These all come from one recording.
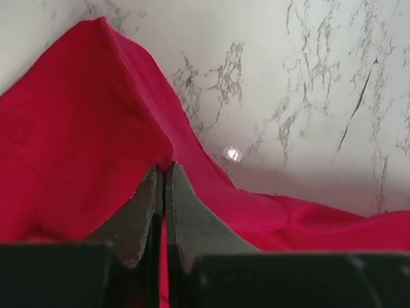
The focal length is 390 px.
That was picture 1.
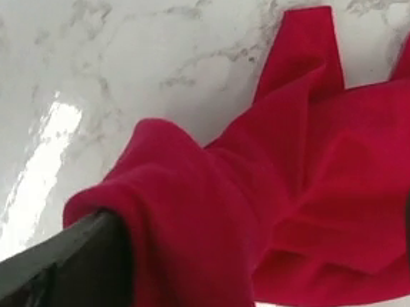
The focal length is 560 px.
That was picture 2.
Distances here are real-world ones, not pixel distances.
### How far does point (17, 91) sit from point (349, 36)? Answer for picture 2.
160 mm

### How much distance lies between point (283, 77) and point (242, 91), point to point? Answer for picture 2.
21 mm

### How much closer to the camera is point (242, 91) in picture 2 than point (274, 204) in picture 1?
82 mm

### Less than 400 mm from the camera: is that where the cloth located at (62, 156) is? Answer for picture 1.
yep

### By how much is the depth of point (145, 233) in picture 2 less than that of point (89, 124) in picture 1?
140 mm

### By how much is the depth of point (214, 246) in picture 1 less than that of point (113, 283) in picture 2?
50 mm

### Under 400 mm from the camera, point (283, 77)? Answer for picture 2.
yep

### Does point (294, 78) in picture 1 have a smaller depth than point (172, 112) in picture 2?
nope

